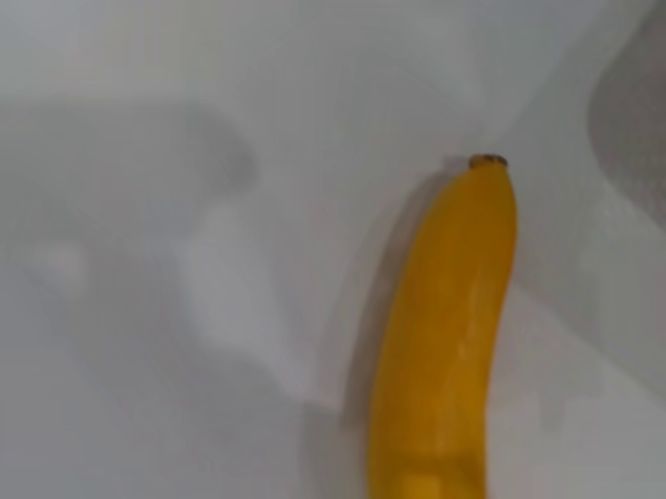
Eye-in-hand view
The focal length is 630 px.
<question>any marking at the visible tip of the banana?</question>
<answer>Yes, the tip has a small dark brown end.</answer>
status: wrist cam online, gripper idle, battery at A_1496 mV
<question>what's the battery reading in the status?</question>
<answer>A_1496 mV</answer>
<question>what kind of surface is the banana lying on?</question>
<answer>It's on a plain, pale white-grey surface with soft shadows across it.</answer>
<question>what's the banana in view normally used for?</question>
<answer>eating as a snack</answer>
<question>Which is closer to where the photo was taken from, the banana at pixel (447, 332) or pixel (416, 194)?</question>
<answer>banana at pixel (447, 332)</answer>
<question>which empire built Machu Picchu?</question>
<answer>The Inca Empire built Machu Picchu.</answer>
